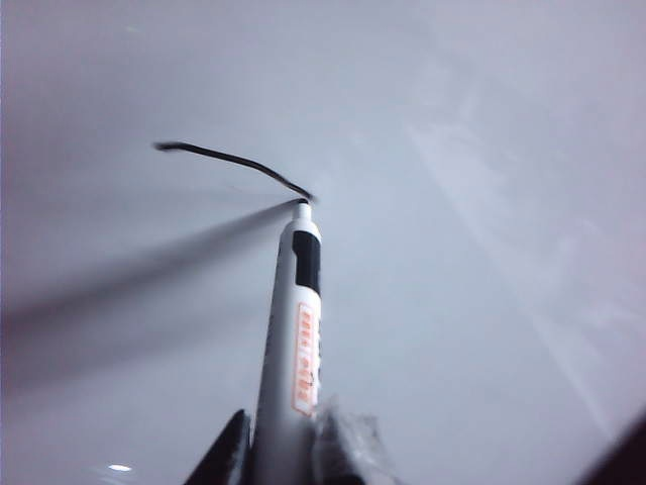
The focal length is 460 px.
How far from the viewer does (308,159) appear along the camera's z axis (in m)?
0.178

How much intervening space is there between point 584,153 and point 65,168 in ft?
0.663

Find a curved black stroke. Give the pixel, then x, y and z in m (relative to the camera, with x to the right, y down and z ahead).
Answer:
[233,159], at (-0.037, -0.032, 0.179)

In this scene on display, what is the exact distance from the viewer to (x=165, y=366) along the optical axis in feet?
0.748

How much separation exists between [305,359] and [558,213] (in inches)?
5.32

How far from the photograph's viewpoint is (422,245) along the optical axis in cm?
19.4

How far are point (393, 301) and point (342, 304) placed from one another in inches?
0.90

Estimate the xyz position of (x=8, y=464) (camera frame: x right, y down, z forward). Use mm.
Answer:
(-186, 130, 265)

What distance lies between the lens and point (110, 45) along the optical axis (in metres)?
0.161

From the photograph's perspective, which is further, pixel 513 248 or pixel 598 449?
pixel 598 449

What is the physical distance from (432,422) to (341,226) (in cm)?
12.2

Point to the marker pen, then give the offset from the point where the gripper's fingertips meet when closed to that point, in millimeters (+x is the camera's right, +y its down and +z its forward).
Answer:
(297, 333), offset (2, -16, 7)

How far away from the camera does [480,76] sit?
16.5 cm

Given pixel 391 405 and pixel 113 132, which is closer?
pixel 113 132

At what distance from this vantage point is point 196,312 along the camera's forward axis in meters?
0.213

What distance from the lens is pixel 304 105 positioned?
0.169 m

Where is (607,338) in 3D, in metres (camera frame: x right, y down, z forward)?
(0.127, 0.045, 0.211)

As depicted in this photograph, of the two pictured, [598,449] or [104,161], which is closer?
[104,161]

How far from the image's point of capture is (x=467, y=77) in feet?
0.540
